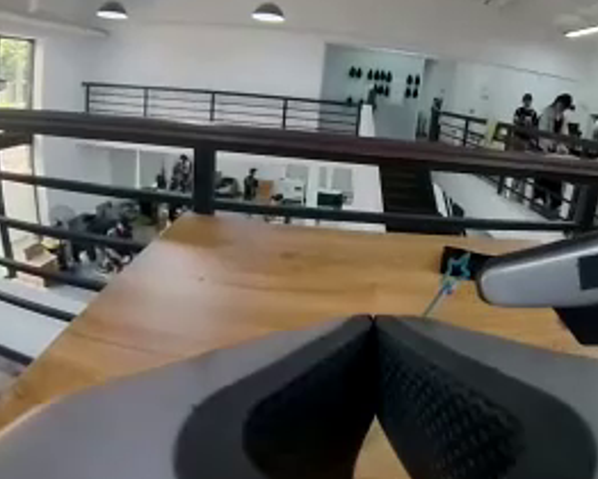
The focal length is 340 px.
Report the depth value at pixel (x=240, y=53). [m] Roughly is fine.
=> 5.7
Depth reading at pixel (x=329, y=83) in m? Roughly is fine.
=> 5.9
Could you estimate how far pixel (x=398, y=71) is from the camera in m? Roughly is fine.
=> 5.6
